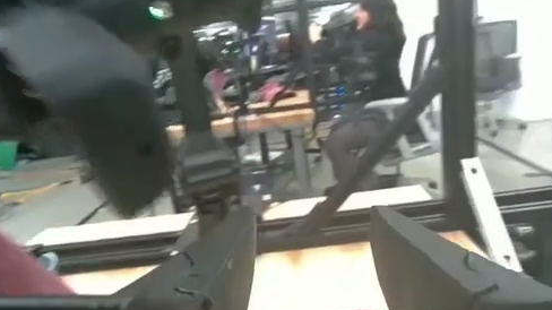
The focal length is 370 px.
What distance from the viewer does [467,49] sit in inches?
17.79

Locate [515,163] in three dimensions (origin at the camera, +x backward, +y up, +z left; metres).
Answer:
(-2.877, -0.068, -1.917)

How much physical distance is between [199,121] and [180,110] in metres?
0.033

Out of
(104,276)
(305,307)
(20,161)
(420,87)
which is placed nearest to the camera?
(305,307)

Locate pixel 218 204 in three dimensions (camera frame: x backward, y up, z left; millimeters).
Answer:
(-539, -72, 84)

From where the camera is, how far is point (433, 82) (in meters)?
0.468

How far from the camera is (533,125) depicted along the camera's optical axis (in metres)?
3.243

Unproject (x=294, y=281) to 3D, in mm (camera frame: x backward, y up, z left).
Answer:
(-466, -161, -24)

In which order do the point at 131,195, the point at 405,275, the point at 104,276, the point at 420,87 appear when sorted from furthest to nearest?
1. the point at 104,276
2. the point at 420,87
3. the point at 131,195
4. the point at 405,275

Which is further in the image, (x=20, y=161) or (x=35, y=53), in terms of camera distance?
(x=20, y=161)

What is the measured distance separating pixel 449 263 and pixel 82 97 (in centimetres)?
8.6

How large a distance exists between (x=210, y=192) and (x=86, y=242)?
0.276 meters

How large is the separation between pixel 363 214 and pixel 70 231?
55.4 centimetres

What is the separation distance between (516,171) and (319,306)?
9.554ft

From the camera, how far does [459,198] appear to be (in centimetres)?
50.0

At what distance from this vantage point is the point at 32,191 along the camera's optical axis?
395.9 cm

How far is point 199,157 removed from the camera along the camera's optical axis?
50.9 centimetres

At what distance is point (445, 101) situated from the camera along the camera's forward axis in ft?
1.564

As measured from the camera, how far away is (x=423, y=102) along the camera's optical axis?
0.475 metres

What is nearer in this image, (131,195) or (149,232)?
(131,195)

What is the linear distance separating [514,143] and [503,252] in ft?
10.662

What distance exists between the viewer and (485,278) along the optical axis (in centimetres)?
6.3

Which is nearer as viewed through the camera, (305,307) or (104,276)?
(305,307)
